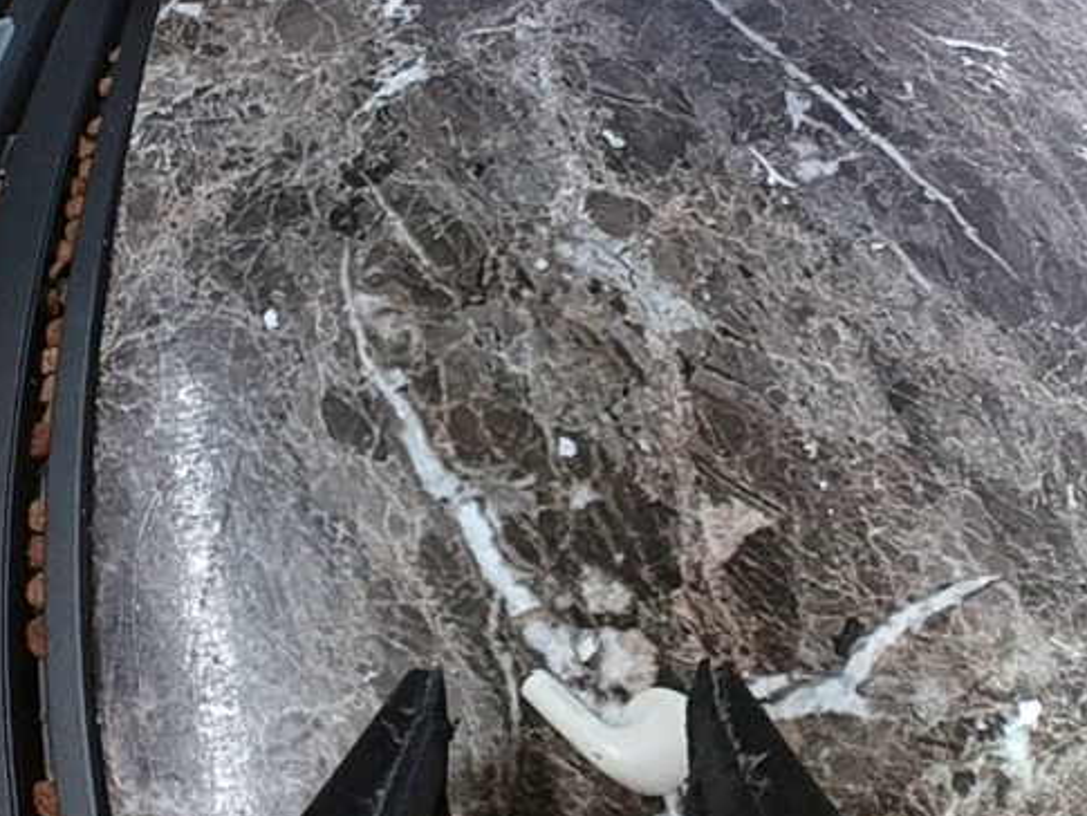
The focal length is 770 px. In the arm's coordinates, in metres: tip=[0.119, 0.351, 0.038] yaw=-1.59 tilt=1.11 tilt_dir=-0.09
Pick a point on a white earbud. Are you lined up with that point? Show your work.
White earbud: pixel (639, 754)
Where the gripper would land if lowered vertically: (545, 729)
Offset right in the image ≈ 0.016 m
Offset up in the image ≈ -0.005 m
Image right, in the arm's axes = (cos(yaw), sin(yaw)) = (cos(-1.59), sin(-1.59)) = (-0.019, -1.000)
Image up, in the arm's axes = (-sin(yaw), cos(yaw)) = (1.000, -0.019)
Move = offset right × image right + offset up × image up = 0.016 × (-0.019, -1.000) + (-0.005) × (1.000, -0.019) = (-0.005, -0.016) m
Goal = tip + move = (0.119, 0.351) + (-0.005, -0.016) = (0.114, 0.335) m
Length of the move = √((-0.005)² + (-0.016)²) = 0.017 m
Lined up (within 0.02 m)? 0.017 < 0.02, so yes
